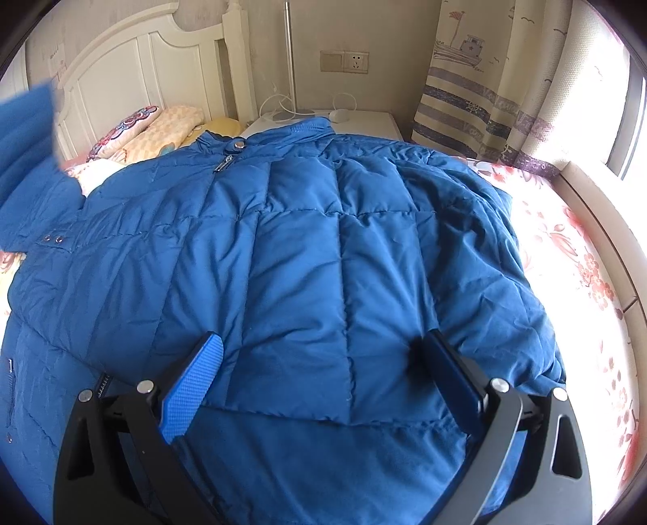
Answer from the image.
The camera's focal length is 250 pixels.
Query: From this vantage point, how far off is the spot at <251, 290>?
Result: Roughly 0.121 m from the viewpoint.
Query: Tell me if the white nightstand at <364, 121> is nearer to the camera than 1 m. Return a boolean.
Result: True
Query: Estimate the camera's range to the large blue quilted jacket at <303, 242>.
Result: Estimated at 0.132 m.
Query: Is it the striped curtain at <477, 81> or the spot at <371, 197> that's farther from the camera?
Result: The striped curtain at <477, 81>, I'd say.
